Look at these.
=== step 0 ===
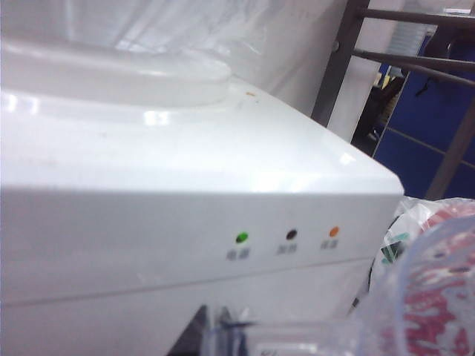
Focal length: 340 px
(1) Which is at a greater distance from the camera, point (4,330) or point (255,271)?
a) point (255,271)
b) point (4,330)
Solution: a
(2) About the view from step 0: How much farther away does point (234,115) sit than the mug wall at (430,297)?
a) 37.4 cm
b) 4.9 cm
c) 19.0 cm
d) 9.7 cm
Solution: b
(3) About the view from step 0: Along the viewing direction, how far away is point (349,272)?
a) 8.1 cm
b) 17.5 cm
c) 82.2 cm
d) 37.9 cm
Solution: b
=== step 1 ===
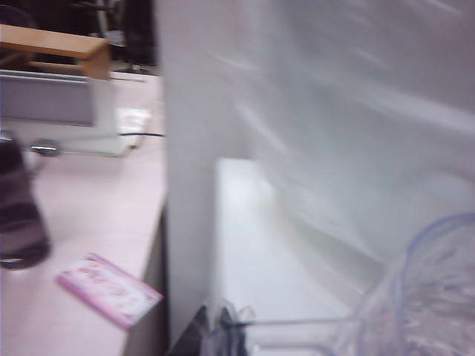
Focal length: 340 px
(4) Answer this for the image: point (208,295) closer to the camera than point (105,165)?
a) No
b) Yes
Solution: b
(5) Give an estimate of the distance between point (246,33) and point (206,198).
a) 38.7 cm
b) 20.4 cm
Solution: b
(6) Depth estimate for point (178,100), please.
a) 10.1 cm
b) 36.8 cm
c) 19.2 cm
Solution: b
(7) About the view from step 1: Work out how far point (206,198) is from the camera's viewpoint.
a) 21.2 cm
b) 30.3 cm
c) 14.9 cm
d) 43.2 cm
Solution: d
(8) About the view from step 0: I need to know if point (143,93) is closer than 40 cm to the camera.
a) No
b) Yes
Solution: b
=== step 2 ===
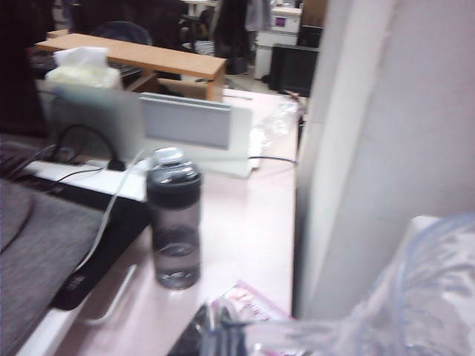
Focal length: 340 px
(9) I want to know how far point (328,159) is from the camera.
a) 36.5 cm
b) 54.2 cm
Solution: b
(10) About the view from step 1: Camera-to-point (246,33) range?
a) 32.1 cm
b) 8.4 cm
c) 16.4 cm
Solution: a
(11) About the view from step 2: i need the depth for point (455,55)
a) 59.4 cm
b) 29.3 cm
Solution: b
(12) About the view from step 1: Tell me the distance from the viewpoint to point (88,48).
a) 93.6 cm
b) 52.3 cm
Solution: a
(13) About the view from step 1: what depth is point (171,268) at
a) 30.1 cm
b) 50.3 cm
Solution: b
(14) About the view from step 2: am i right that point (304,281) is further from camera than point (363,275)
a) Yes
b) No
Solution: a
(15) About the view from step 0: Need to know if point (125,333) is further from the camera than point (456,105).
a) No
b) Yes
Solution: a
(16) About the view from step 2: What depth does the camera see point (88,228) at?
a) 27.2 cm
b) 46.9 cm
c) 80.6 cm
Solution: b
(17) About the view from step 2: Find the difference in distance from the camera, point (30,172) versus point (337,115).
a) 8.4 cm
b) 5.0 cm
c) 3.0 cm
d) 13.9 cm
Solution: a
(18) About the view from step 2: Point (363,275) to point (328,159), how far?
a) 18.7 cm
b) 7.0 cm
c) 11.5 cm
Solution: a
